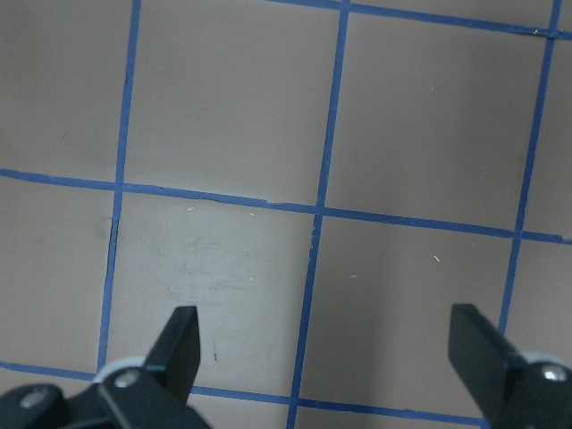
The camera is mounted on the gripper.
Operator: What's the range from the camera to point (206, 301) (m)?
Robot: 0.505 m from the camera.
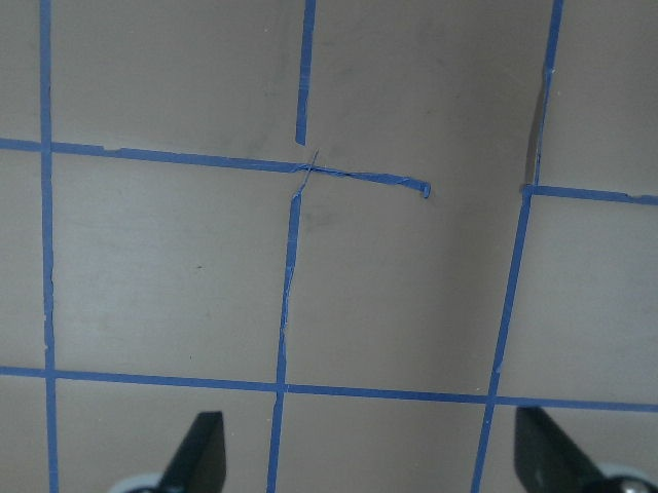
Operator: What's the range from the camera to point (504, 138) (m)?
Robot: 0.481 m from the camera.
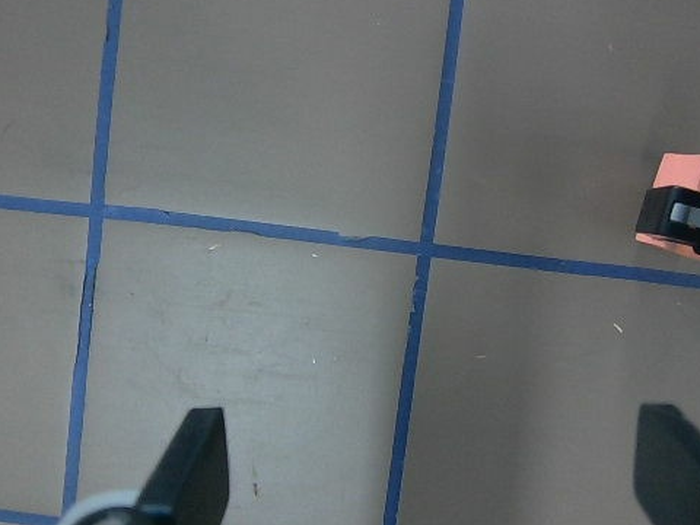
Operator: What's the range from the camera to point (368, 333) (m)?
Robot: 0.499 m from the camera.
